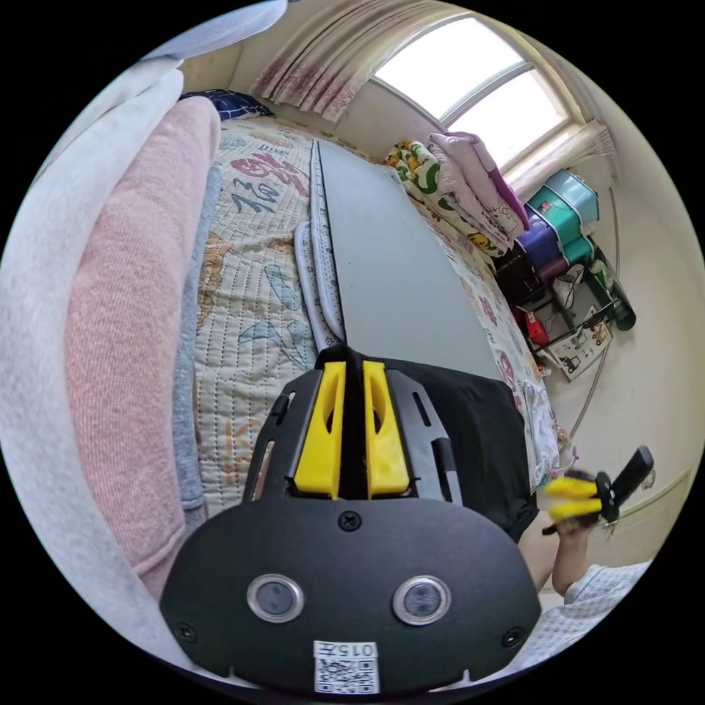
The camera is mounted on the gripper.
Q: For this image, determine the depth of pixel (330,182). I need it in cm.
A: 45.8 cm
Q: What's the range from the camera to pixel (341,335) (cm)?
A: 26.4 cm
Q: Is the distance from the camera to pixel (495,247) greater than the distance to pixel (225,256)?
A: yes
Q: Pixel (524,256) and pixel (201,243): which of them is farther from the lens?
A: pixel (524,256)
